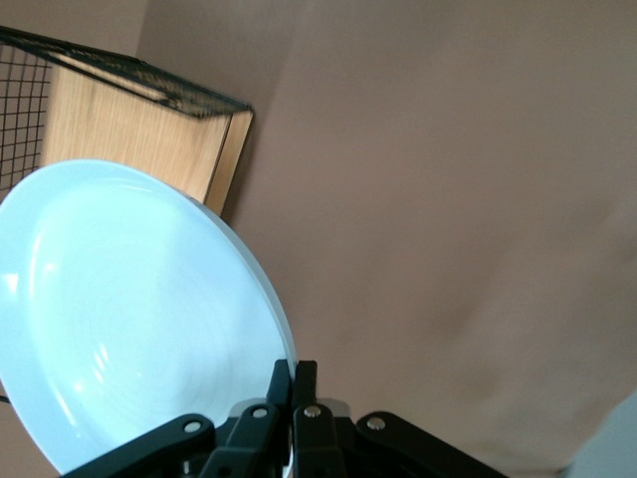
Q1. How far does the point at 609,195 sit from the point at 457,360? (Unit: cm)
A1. 33.7

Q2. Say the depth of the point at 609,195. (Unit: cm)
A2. 54.2

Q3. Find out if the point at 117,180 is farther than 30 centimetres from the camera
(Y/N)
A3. N.

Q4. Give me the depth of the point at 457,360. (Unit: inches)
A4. 25.2

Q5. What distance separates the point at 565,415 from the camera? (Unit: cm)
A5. 68.9

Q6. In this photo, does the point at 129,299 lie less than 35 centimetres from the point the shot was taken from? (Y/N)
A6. Y.

